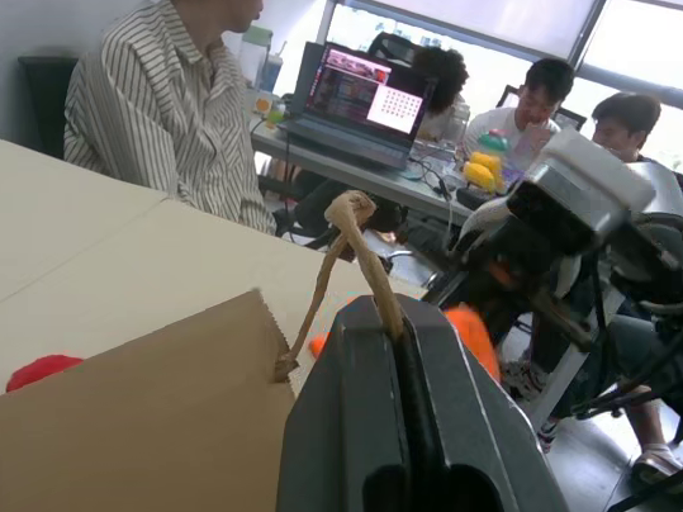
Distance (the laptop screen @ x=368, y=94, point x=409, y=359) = 131.2 cm
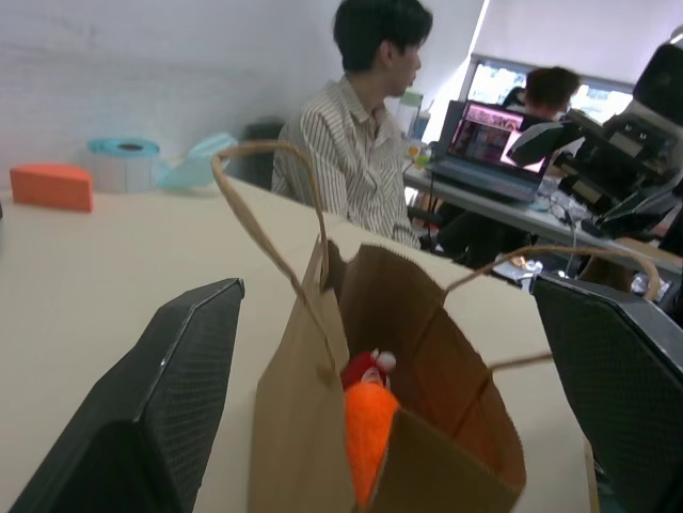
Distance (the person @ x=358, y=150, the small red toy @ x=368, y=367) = 78.0 cm
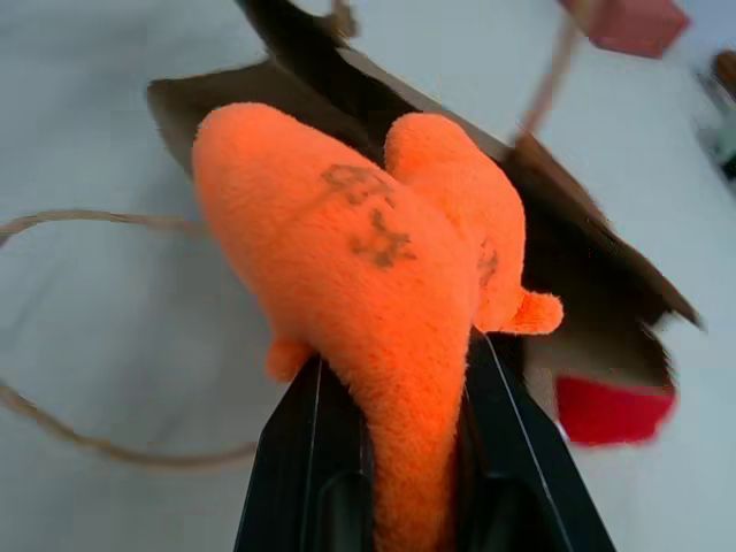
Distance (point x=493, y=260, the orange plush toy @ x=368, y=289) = 4.6 cm
